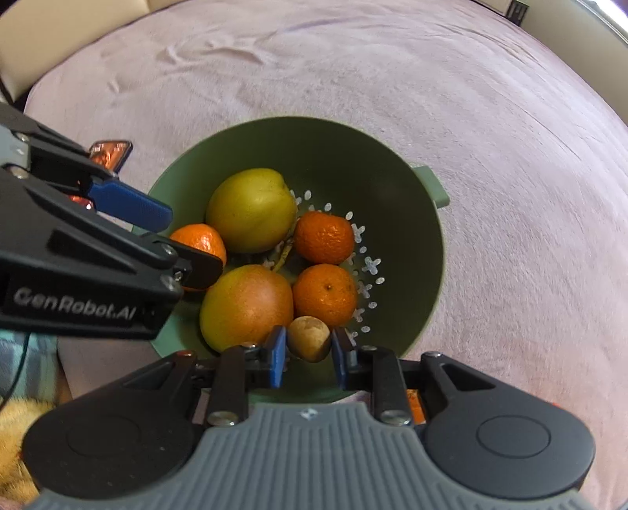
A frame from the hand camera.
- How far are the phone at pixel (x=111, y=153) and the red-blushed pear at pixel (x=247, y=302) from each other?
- I get 26.8 cm.
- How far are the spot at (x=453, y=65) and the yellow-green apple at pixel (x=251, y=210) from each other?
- I get 50.8 cm.
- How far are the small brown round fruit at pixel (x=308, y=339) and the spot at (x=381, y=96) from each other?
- I get 34.2 cm.
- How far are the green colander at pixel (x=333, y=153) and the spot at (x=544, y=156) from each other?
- I get 37.9 cm.
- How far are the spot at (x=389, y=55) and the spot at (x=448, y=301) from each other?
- I get 42.5 cm.
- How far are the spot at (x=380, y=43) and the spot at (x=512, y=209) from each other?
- I get 38.5 cm.
